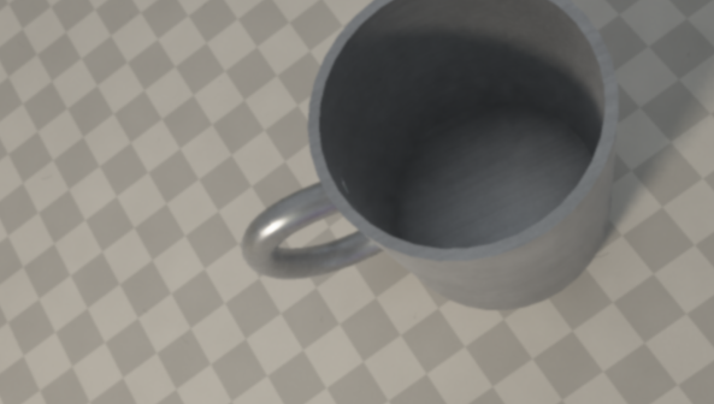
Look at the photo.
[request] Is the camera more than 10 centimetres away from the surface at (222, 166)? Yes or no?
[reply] yes
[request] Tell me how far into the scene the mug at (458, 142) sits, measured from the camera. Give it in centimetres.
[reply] About 28.6 centimetres from the camera.
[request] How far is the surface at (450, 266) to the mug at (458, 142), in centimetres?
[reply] I get 9.9 centimetres.
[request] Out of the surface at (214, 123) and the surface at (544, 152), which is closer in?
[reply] I'd say the surface at (544, 152).
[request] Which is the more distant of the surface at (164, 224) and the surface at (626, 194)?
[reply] The surface at (164, 224), by depth.
